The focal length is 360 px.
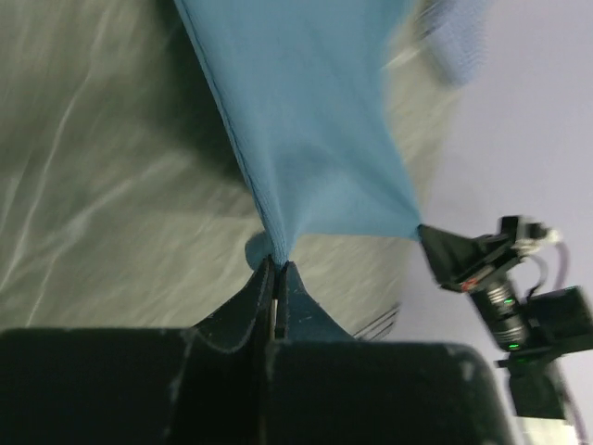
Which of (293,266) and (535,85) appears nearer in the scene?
(293,266)

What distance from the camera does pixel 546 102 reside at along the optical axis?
675mm

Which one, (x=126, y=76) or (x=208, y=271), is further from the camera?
(x=208, y=271)

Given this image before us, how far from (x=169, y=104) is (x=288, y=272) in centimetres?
18.1

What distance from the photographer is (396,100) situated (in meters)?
0.532

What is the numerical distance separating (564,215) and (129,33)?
2.501ft

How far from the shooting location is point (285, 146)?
0.987 ft

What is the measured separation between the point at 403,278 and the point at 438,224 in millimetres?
152

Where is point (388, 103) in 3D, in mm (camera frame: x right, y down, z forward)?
(133, -173, 516)

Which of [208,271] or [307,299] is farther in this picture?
[208,271]

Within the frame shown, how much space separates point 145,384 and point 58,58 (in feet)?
0.731

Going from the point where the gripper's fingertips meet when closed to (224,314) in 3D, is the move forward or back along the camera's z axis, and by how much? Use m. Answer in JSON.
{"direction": "back", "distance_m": 0.061}

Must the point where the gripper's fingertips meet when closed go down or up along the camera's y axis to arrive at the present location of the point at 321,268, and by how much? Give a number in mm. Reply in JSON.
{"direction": "down", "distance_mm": 43}

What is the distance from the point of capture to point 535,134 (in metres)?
0.688

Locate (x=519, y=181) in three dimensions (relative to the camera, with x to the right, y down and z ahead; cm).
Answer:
(44.2, -8.6, 70.8)

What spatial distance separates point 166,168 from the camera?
0.265m

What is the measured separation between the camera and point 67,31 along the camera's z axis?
0.628ft

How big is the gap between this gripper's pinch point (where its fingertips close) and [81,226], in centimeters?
15.4

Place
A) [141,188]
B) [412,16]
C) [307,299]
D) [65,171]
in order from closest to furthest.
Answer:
1. [307,299]
2. [65,171]
3. [141,188]
4. [412,16]

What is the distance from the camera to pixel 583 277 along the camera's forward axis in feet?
2.167

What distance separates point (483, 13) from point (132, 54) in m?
0.772

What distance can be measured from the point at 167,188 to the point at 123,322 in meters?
0.109

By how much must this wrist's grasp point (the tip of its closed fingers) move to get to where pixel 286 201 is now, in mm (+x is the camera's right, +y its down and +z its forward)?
(-1, -37, 150)

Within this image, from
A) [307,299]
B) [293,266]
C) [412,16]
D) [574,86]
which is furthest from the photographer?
[574,86]

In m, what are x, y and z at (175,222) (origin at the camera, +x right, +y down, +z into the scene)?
(-0.095, -0.002, 0.287)

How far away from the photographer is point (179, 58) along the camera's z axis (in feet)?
0.808

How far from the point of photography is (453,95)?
73.4cm
